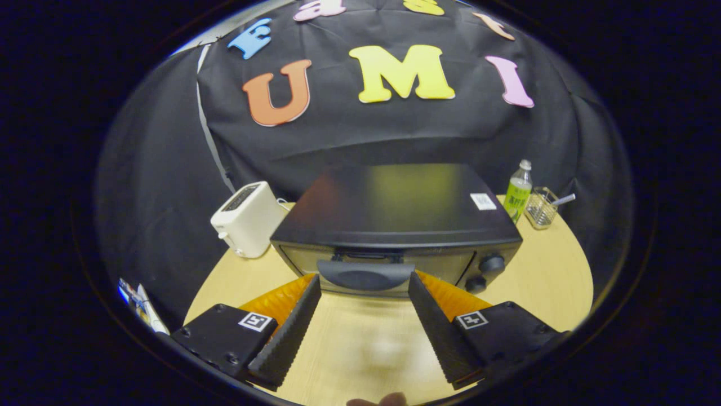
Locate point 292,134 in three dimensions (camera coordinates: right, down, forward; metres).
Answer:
(-0.274, -0.308, 0.590)

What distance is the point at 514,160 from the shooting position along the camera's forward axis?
0.55 meters

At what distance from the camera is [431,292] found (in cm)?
10.6

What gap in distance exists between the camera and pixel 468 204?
21.4 centimetres

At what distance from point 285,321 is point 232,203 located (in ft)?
1.53

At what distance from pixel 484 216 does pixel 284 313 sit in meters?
0.23

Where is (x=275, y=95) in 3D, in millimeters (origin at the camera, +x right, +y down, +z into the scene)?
(-344, -486, 498)

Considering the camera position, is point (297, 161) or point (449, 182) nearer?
point (449, 182)

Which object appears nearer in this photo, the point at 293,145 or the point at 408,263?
the point at 408,263

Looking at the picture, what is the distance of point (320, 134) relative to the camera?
1.939 feet

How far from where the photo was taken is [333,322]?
266mm

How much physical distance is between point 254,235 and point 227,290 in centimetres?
20.8

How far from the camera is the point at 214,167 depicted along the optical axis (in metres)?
0.62

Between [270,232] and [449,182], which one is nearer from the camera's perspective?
[449,182]

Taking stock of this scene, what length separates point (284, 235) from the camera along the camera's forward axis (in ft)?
0.72

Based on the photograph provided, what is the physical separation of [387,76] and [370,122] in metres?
0.21

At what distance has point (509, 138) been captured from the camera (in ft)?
1.64

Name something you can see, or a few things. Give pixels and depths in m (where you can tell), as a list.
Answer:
- white pop-up toaster (248, 220): 0.389 m
- small wire basket (541, 207)
- black toaster oven (394, 211): 0.227 m
- green-labelled bottle (518, 194): 0.318 m
- round wooden table (541, 282)
